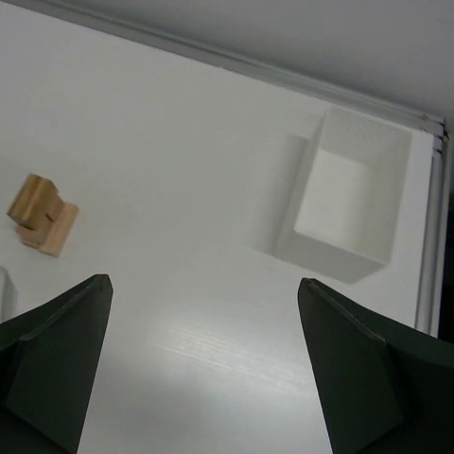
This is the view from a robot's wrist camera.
In the direction the gripper is pointing, how far off is the white rectangular open-topped tray at (329, 257)? Reply in plain English.

19.6 cm or so.

sideways offset the white rectangular open-topped tray at (329, 257) vs gripper
Reply in plain English.

15.6 cm right or so.

